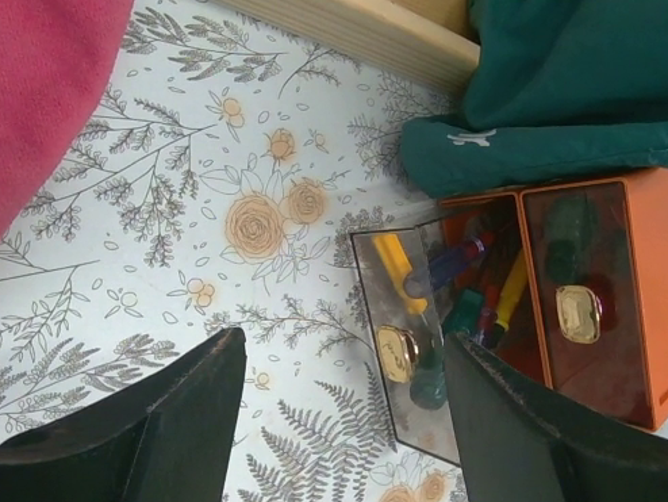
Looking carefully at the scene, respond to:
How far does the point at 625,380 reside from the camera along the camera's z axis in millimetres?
329

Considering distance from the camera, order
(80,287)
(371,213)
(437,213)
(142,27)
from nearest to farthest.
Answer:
(80,287) → (142,27) → (371,213) → (437,213)

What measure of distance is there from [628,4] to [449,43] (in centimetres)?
10.6

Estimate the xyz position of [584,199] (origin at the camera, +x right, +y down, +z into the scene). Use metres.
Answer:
(0.156, -0.032, 0.325)

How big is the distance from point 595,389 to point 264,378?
0.723 feet

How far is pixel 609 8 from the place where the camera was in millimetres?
325

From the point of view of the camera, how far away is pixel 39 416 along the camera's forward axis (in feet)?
0.825

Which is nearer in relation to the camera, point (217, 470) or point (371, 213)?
point (217, 470)

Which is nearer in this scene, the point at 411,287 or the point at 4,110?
the point at 4,110

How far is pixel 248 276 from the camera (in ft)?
1.048

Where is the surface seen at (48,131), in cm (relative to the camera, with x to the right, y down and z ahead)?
(-13.1, -5.4, 24.7)

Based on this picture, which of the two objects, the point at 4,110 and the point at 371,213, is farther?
the point at 371,213

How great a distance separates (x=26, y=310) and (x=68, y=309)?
0.059 ft

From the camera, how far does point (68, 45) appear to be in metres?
0.252

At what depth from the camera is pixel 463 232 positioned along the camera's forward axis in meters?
0.425

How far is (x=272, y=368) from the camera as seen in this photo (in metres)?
0.328

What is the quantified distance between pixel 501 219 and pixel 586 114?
121mm

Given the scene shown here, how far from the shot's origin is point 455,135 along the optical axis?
349 millimetres

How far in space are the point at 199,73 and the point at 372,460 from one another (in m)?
0.279

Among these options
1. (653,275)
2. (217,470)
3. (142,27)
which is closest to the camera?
(217,470)

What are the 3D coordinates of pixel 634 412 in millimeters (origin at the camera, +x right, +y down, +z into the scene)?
(194, 104, 329)

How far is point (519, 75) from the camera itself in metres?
0.374

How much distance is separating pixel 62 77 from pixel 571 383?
355 millimetres
